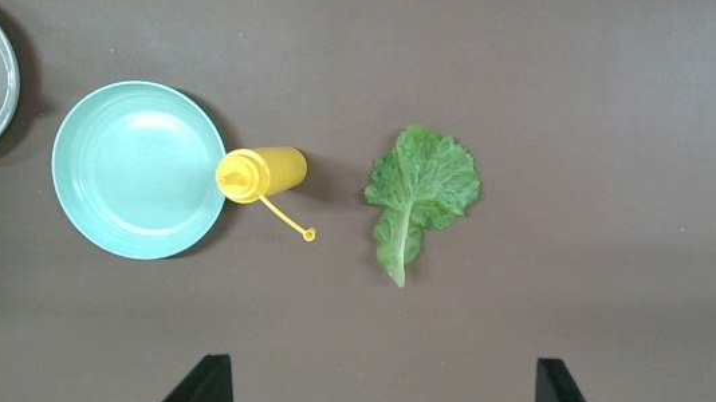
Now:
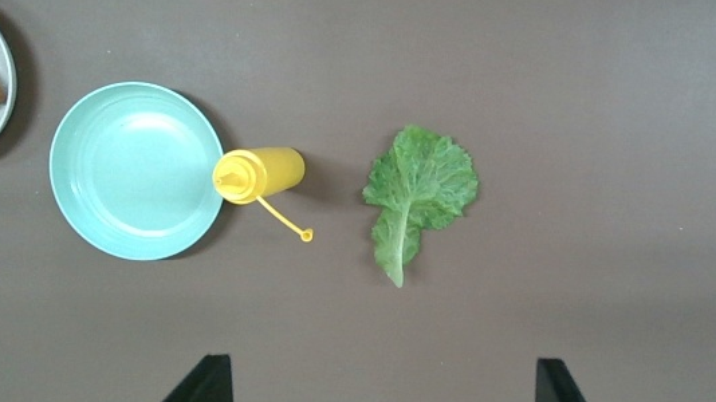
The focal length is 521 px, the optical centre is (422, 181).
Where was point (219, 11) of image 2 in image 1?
[222, 10]
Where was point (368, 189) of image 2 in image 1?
[370, 189]
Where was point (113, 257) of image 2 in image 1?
[115, 256]
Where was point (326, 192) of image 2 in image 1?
[328, 191]
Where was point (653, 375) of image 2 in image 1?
[654, 376]
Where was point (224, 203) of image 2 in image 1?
[226, 202]
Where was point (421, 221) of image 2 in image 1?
[423, 221]
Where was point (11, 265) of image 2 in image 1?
[13, 264]
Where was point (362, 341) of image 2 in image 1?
[364, 340]
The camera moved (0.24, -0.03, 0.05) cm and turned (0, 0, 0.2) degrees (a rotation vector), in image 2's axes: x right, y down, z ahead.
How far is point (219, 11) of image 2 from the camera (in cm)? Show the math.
In image 1: (222, 10)
Lens distortion: small
Without the rotation = (222, 10) rotated by (0, 0, -0.2) degrees = (221, 11)
Parallax in x = 221 - 219 = 2 px, too small to triangulate
Estimated depth ≈ 57.6 cm
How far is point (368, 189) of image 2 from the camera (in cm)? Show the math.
In image 1: (370, 189)
Lens distortion: small
Without the rotation = (370, 189) rotated by (0, 0, -0.2) degrees = (370, 189)
Parallax in x = 370 - 368 = 2 px, too small to triangulate
Estimated depth ≈ 58.3 cm
